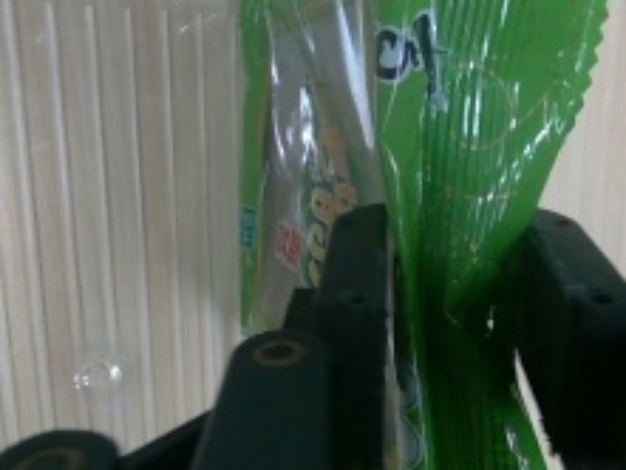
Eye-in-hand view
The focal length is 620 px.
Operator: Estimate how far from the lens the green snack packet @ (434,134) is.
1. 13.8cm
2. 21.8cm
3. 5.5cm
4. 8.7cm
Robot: 4
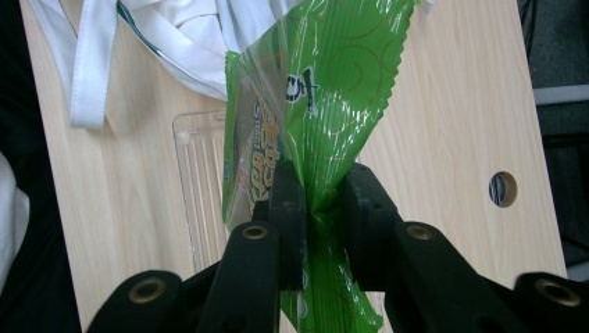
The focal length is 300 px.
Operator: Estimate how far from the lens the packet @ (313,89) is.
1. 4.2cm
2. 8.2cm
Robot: 2
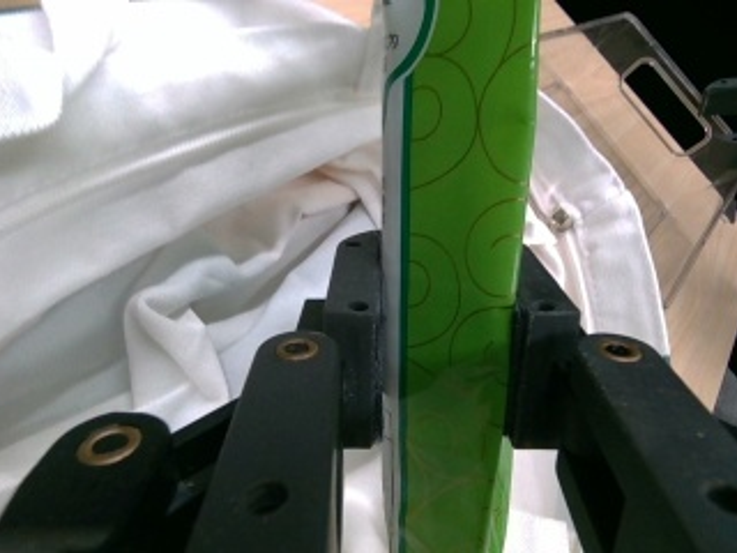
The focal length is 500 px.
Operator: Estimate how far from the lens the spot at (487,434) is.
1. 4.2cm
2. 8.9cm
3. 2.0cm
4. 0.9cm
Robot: 2
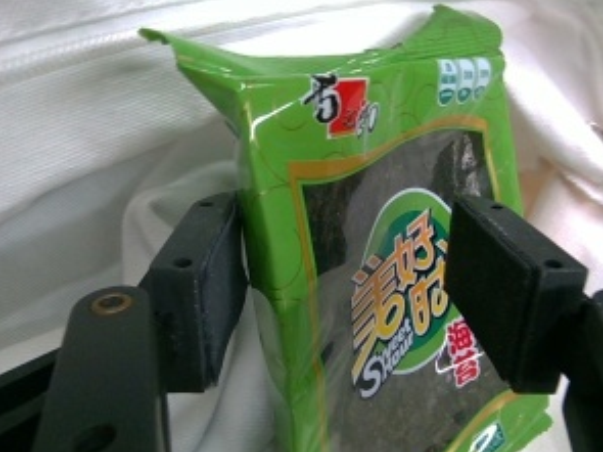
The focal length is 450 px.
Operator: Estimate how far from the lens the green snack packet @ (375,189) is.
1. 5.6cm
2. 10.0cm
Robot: 2
